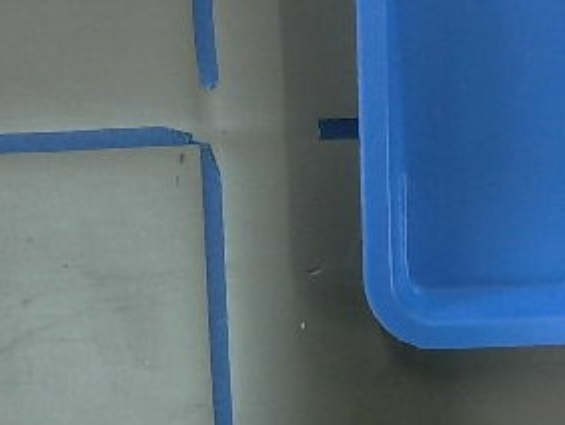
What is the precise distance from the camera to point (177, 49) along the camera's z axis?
1.546 ft

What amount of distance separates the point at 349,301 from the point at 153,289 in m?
0.104

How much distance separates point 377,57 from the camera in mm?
440

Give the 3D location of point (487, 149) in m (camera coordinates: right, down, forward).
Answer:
(0.105, -0.032, 0.477)

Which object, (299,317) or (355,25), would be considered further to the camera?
(299,317)

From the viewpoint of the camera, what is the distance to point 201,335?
19.32 inches

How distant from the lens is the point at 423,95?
473 mm

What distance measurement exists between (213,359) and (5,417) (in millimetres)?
117

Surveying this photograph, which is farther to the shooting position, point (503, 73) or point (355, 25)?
point (503, 73)

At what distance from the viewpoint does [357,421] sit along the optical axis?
497mm

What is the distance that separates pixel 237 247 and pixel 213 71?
0.091 meters

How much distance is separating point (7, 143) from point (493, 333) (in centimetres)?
26.4

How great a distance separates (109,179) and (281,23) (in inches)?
4.65

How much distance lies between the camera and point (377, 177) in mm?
447

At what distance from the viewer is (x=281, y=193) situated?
0.481 meters

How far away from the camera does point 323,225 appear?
483 millimetres

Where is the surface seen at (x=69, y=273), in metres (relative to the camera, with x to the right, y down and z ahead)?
(-0.112, 0.032, 0.486)

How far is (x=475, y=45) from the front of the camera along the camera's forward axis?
1.542 ft

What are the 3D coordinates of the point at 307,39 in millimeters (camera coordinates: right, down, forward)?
(13, -87, 471)

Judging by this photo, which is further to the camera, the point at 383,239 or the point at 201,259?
the point at 201,259

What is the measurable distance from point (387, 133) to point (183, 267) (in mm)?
128
